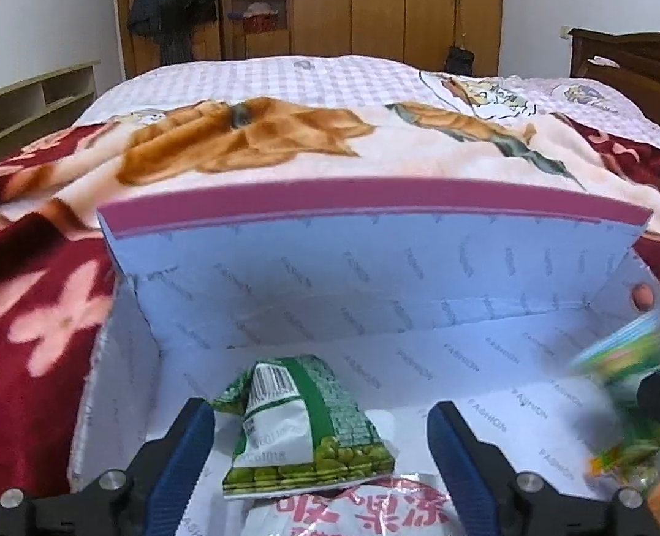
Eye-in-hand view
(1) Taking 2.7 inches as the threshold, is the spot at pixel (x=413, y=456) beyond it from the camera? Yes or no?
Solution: yes
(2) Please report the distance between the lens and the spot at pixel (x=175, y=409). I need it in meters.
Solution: Approximately 0.152 meters.
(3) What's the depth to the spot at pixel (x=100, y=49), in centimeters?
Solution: Somewhere near 208.4 centimeters.
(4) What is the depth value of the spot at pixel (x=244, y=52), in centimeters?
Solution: It's about 251.6 centimeters away.
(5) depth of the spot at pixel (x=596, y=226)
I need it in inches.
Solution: 6.3 inches.
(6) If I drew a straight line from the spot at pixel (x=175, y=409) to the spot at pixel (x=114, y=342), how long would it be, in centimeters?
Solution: I get 4.6 centimeters.
